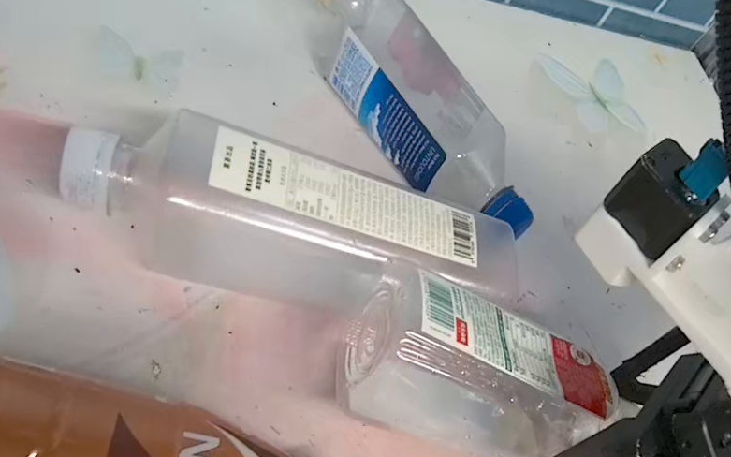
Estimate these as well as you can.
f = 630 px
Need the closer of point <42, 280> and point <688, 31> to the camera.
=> point <42, 280>
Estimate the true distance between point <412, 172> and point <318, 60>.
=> about 0.099 metres
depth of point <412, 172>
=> about 0.404 metres
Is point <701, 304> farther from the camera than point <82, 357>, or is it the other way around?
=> point <82, 357>
